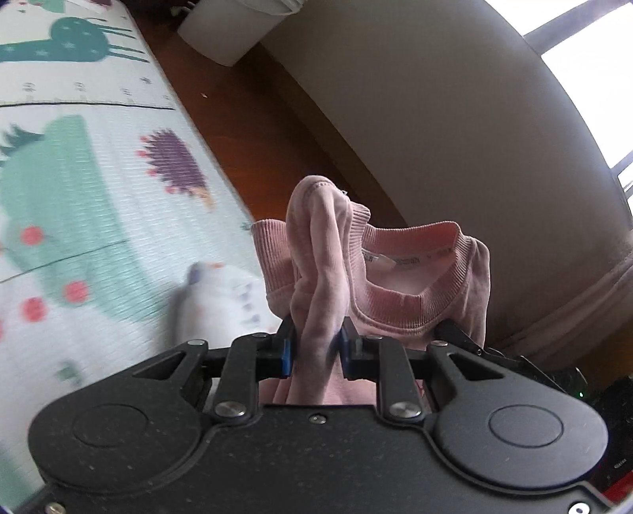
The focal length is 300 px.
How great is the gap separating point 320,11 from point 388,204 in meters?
0.907

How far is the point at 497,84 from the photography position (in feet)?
2.681

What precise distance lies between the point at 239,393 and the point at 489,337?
3.975ft

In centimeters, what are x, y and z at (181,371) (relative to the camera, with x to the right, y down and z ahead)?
(-3.9, 3.3, 7.3)

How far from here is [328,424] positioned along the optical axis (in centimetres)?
5.6

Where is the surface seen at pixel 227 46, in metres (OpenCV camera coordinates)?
(-0.319, -0.732, 0.801)

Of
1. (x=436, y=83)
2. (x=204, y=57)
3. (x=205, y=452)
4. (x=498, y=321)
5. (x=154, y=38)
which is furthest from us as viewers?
(x=498, y=321)

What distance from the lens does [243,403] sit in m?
0.061

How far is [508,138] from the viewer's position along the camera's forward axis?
86.5 centimetres

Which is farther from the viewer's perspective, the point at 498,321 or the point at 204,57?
the point at 498,321

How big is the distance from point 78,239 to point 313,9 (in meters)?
1.300

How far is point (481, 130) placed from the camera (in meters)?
0.897

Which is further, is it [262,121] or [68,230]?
[262,121]

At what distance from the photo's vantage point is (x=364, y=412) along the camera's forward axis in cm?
6.0

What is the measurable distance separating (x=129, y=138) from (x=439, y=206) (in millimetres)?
1007

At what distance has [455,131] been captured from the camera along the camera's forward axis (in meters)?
0.935

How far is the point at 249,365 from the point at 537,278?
1238 mm

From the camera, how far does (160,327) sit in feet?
0.865

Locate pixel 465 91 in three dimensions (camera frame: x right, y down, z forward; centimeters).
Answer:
(54.5, -61.0, 87.6)

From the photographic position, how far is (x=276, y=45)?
1.055 meters

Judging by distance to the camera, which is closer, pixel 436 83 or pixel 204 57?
pixel 204 57

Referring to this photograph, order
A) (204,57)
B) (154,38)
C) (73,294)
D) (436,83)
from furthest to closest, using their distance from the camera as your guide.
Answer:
1. (436,83)
2. (204,57)
3. (154,38)
4. (73,294)

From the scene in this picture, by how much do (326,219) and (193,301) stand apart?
19.5 cm
